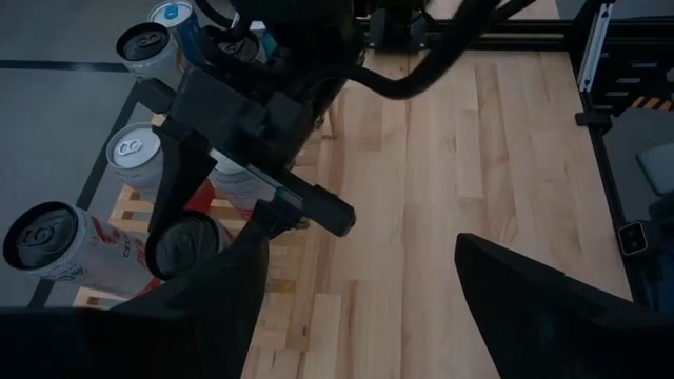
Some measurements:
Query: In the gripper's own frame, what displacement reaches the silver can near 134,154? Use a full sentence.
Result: Shift 20.8 centimetres to the left, 2.1 centimetres down and 22.2 centimetres forward.
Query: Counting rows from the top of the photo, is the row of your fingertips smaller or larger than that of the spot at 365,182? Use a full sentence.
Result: The row number is larger for the fingertips.
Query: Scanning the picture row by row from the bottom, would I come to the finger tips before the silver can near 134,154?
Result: Yes.
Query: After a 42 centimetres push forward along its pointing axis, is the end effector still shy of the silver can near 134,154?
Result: no
